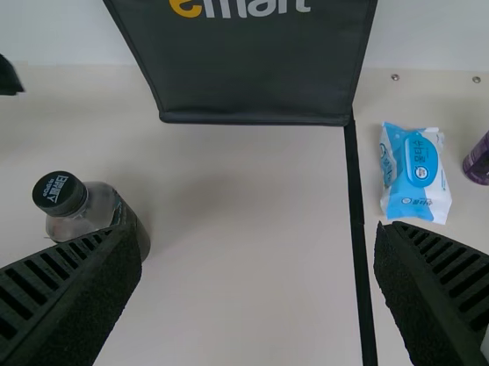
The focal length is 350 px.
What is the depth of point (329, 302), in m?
0.422
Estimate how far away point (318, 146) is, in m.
0.519
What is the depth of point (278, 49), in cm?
41.6
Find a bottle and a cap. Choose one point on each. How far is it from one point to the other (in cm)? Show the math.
Bottle: pixel (79, 208), depth ~ 30.9 cm
Cap: pixel (59, 193), depth ~ 29.8 cm
Difference in the image plane ~ 1.7 cm
Depth difference = 30.9 - 29.8 = 1.1 cm
Distance = sqrt(difference in the image plane**2 + depth difference**2) = sqrt(1.7**2 + 1.1**2) = 2.0 cm
